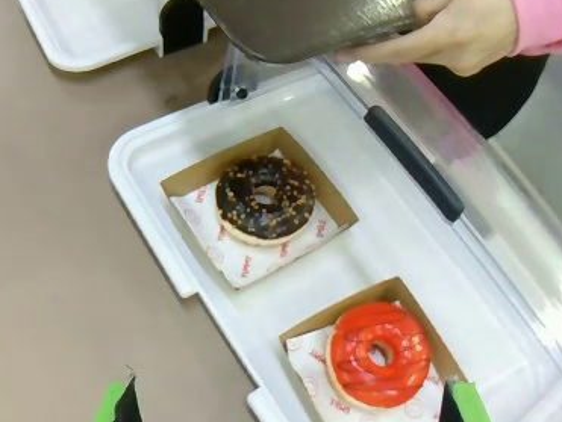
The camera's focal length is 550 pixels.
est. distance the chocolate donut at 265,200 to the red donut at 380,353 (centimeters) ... 17.3
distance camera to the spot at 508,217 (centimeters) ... 53.4
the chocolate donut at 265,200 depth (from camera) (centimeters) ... 50.7
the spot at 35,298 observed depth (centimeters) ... 45.4
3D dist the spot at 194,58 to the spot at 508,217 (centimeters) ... 39.6
